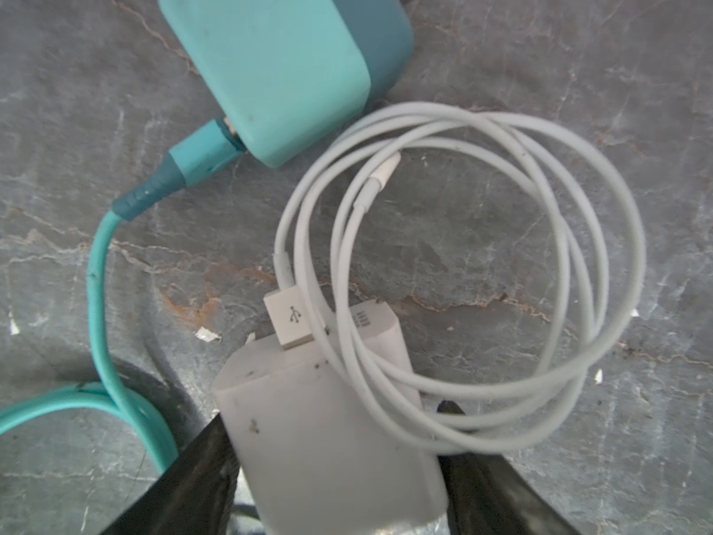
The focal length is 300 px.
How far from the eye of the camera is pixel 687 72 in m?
0.104

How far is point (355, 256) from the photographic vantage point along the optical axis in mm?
98

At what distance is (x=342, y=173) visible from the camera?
94 millimetres

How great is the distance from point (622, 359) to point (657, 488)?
5.3cm

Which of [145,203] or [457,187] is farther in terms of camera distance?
[457,187]

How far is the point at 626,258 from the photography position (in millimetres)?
110

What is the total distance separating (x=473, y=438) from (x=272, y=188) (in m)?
0.083

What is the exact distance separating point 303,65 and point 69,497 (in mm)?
147

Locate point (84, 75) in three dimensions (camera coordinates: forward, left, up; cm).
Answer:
(8.1, 8.0, 5.3)

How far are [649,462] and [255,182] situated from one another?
0.571ft

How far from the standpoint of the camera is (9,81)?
3.12 inches

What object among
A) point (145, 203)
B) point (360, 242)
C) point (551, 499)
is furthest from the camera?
point (551, 499)

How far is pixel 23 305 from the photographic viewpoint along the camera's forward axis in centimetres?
8.8

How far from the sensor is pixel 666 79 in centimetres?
10.3

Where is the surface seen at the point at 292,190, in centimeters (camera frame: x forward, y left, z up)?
(9.3, 2.0, 2.3)

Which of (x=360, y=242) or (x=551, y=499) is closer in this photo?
(x=360, y=242)

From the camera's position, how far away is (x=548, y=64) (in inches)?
3.84

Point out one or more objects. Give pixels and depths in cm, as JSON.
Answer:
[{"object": "teal block adapter", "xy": [282, 74], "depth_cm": 6.7}]
